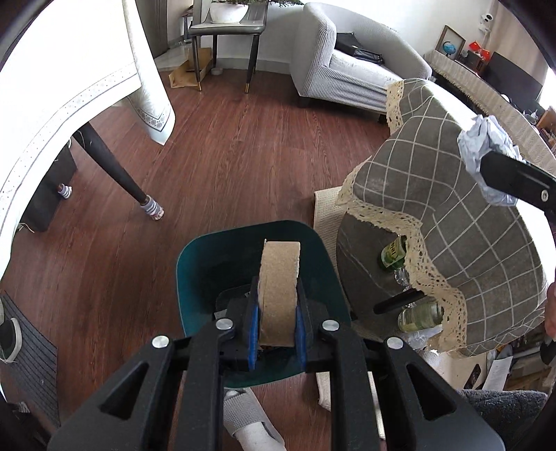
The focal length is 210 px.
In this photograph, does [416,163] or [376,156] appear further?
[376,156]

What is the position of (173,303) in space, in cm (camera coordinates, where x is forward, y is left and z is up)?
(50.2, 27.5, -19.8)

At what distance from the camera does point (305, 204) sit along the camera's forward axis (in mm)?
720

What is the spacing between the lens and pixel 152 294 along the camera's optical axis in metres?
0.501

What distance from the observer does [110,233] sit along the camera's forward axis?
1.824ft

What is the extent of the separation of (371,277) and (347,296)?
81 mm

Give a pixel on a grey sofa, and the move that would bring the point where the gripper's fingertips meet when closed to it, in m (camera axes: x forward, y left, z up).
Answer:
(348,66), offset (0.617, -0.340, 0.808)

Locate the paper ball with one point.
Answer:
(483, 139)

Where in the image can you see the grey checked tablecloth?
(452, 194)

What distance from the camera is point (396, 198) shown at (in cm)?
25.6

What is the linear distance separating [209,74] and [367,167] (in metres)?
1.508

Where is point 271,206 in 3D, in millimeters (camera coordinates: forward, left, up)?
(696, 14, 77)

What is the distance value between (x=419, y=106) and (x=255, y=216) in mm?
542

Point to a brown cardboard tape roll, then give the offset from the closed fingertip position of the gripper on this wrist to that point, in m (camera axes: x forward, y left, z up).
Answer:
(280, 288), offset (-0.034, -0.002, 0.008)

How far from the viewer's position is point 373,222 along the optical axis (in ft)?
1.029

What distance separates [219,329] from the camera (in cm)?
7.2

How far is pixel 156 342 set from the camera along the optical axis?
0.060 m

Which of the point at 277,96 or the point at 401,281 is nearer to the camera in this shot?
the point at 401,281

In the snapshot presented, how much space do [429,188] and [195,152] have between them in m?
0.800

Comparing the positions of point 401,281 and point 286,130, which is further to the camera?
point 286,130

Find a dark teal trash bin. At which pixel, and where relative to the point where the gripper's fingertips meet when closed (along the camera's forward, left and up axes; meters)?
(195, 264), offset (0.192, 0.129, -0.020)

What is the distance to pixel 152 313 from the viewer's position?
0.475 m
